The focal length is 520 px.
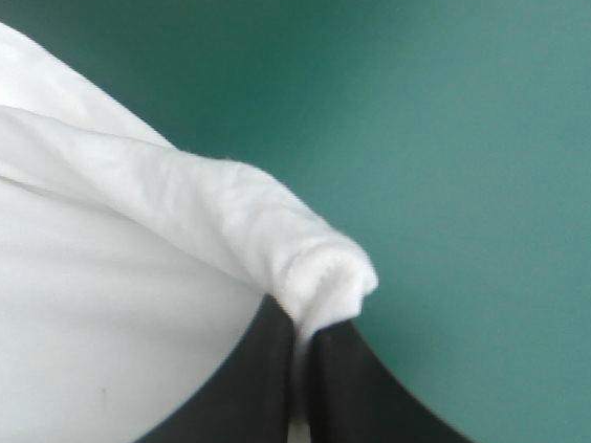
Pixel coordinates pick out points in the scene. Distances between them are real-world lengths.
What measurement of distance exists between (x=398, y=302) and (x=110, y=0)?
0.20m

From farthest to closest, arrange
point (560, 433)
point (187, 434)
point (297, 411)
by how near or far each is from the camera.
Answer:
1. point (560, 433)
2. point (297, 411)
3. point (187, 434)

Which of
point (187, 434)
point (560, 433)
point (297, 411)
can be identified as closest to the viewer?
point (187, 434)

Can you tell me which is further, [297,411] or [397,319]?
[397,319]

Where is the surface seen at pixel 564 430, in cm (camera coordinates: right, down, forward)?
(11.6, 9.0, 23.1)

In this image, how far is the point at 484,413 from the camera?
0.765 ft

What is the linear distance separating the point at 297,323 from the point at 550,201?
17.5cm

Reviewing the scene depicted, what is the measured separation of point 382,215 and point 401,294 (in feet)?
0.12

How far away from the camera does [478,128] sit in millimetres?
237

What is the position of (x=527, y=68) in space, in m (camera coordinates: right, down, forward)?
(0.106, -0.070, 0.236)

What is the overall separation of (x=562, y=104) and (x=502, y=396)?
5.25 inches

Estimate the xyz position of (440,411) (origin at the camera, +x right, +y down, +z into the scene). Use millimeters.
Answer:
(64, 83, 234)

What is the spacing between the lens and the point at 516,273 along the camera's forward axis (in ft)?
0.77

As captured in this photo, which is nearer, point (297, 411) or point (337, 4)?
point (297, 411)

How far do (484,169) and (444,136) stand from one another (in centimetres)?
2.3

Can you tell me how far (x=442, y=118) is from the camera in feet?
0.78

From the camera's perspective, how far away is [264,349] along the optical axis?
0.303 ft

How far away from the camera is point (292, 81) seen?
24.3 centimetres

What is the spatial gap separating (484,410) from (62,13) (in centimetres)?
27.1

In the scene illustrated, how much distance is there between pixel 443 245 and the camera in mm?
237

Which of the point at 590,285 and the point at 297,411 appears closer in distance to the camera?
the point at 297,411

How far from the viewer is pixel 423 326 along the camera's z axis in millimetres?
236

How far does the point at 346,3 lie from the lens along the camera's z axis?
242mm
